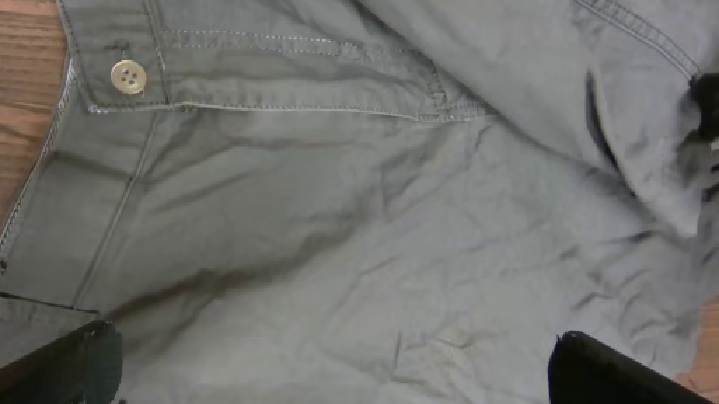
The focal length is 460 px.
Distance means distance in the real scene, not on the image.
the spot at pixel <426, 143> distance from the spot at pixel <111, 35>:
7 inches
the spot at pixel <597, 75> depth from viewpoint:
11 inches
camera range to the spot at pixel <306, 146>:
10 inches
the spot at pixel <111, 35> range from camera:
8 inches
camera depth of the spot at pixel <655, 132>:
12 inches
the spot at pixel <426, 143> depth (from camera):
11 inches
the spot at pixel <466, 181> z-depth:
11 inches
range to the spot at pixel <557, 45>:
11 inches
